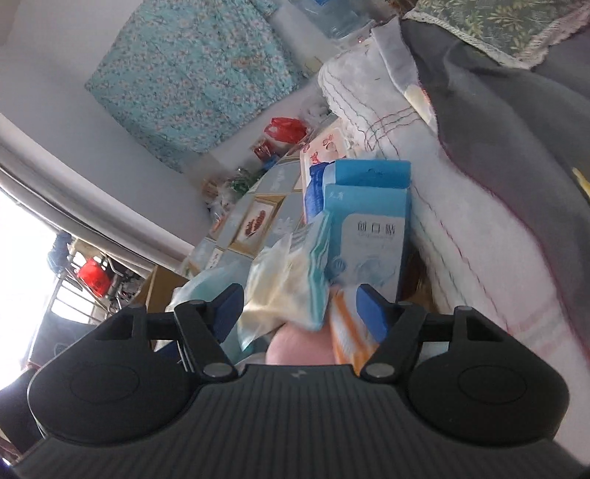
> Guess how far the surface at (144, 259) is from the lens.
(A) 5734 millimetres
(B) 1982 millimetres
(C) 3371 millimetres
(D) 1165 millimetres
B
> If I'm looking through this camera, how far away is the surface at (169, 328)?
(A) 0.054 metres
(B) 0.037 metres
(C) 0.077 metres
C
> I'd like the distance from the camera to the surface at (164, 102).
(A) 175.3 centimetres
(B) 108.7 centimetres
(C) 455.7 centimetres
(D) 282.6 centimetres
A
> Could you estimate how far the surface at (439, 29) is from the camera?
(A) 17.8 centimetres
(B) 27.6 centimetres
B
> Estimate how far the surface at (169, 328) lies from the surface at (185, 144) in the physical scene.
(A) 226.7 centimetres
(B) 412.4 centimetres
A
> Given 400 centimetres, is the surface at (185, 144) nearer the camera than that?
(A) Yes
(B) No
A
